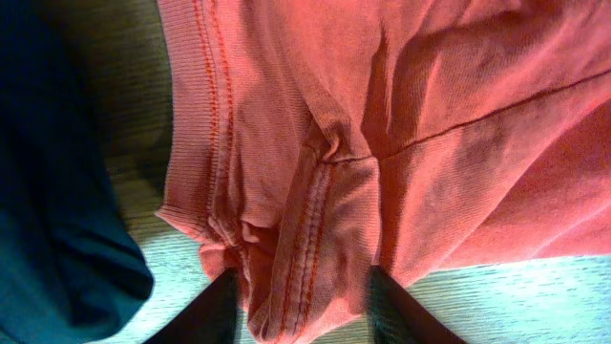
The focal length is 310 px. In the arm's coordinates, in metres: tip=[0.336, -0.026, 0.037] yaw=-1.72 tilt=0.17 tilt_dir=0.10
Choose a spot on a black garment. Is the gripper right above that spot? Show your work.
Black garment: pixel (77, 280)
Where the gripper would land: (306, 251)
Error right in the picture ≈ -0.077 m
Error up in the picture ≈ -0.007 m
Picture right, in the arm's axes = (cos(yaw), sin(yaw)) = (cos(-1.72), sin(-1.72)) = (-0.149, -0.989)
Picture up, in the arm's axes = (-sin(yaw), cos(yaw)) = (0.989, -0.149)
Move = error right × picture right + error up × picture up = -0.077 × (-0.149, -0.989) + (-0.007) × (0.989, -0.149) = (0.005, 0.077) m
New position = tip + move = (0.336, -0.026) + (0.005, 0.077) = (0.341, 0.051) m
Distance to move = √(0.005² + 0.077²) = 0.077 m
Lined up (within 0.02 m)? 0.077 ≥ 0.02, so no
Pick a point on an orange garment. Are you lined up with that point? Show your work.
Orange garment: pixel (393, 122)
Where the gripper would land: (306, 251)
Error right in the picture ≈ 0.034 m
Error up in the picture ≈ 0.044 m
Picture right, in the arm's axes = (cos(yaw), sin(yaw)) = (cos(-1.72), sin(-1.72)) = (-0.149, -0.989)
Picture up, in the arm's axes = (-sin(yaw), cos(yaw)) = (0.989, -0.149)
Move = error right × picture right + error up × picture up = 0.034 × (-0.149, -0.989) + 0.044 × (0.989, -0.149) = (0.038, -0.040) m
New position = tip + move = (0.336, -0.026) + (0.038, -0.040) = (0.374, -0.066) m
Distance to move = √(0.038² + (-0.040)²) = 0.055 m
Lined up (within 0.02 m)? 0.055 ≥ 0.02, so no
